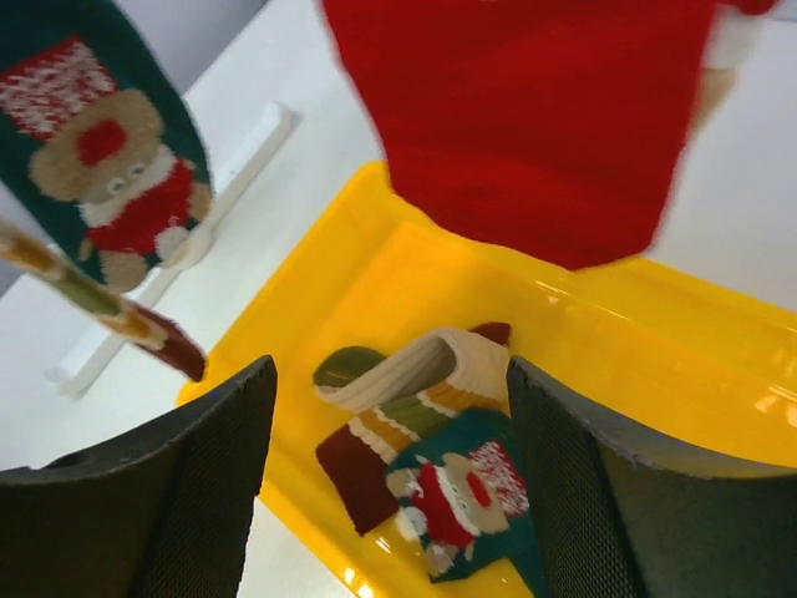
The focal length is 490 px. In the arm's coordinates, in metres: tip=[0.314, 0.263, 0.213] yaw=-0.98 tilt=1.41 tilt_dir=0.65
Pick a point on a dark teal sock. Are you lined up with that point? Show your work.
Dark teal sock: at (471, 492)
Spot straight below the gripper: (481, 474)
Offset right in the picture ≈ -0.008 m
Offset up in the picture ≈ -0.009 m
Picture right, in the arm's axes = (cos(yaw), sin(yaw)) = (cos(-0.98), sin(-0.98)) = (0.557, -0.830)
Picture up, in the arm's axes = (-sin(yaw), cos(yaw)) = (0.830, 0.557)
Move = offset right × picture right + offset up × picture up = -0.008 × (0.557, -0.830) + (-0.009) × (0.830, 0.557) = (-0.012, 0.002) m
Target = tip + move = (0.314, 0.263) + (-0.012, 0.002) = (0.302, 0.265) m
Distance to move = √((-0.012)² + 0.002²) = 0.012 m
Lined up (within 0.02 m)? 0.012 < 0.02, so yes
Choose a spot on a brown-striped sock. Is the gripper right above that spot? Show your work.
Brown-striped sock: at (411, 371)
Spot straight below the gripper: (481, 474)
Offset right in the picture ≈ -0.033 m
Offset up in the picture ≈ 0.057 m
Picture right, in the arm's axes = (cos(yaw), sin(yaw)) = (cos(-0.98), sin(-0.98)) = (0.557, -0.830)
Picture up, in the arm's axes = (-sin(yaw), cos(yaw)) = (0.830, 0.557)
Move = offset right × picture right + offset up × picture up = -0.033 × (0.557, -0.830) + 0.057 × (0.830, 0.557) = (0.029, 0.059) m
Target = tip + move = (0.314, 0.263) + (0.029, 0.059) = (0.343, 0.322) m
Distance to move = √(0.029² + 0.059²) = 0.066 m
Lined up (within 0.02 m)? 0.066 ≥ 0.02, so no
